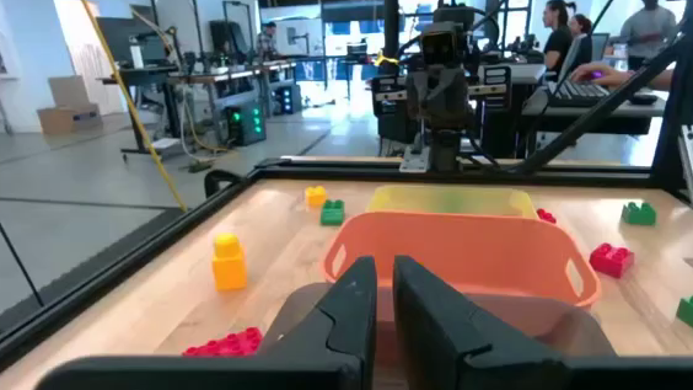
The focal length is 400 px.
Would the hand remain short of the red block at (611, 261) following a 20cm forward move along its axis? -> Yes
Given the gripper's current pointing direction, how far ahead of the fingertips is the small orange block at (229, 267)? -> 28.2cm
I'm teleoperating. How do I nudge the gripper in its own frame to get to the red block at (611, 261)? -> Right: 27.2cm / down: 14.0cm / forward: 28.7cm
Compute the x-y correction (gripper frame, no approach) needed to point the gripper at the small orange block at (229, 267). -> Left: 13.9cm / down: 14.5cm
